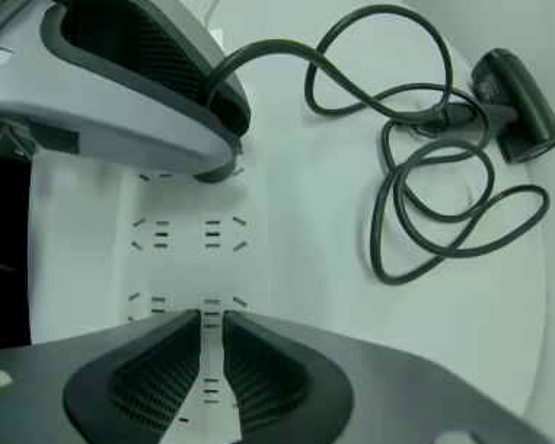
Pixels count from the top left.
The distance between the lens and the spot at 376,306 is 15 centimetres.
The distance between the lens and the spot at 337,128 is 18 centimetres.
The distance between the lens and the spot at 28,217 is 11 centimetres.
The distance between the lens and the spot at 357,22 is 22 centimetres.
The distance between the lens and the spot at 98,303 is 12 centimetres.
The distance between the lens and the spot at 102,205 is 13 centimetres.
